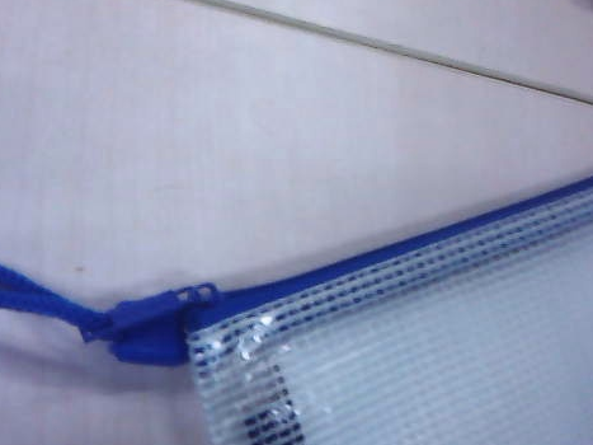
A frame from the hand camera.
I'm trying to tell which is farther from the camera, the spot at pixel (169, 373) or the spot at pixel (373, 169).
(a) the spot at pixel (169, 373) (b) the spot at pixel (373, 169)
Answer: b
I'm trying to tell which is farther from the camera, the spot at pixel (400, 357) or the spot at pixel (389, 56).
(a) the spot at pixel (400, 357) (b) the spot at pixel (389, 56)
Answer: b
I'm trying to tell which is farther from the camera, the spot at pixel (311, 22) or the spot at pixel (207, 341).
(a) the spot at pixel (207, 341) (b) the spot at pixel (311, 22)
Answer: b
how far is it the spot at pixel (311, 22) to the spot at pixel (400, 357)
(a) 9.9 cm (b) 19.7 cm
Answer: a
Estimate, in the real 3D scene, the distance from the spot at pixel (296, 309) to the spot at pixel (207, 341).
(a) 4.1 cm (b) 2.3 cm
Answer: b
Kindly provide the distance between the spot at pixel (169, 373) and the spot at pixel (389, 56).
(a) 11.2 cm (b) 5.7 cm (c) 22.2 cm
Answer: a
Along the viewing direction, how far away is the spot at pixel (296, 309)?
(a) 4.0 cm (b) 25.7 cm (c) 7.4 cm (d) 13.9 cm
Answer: d
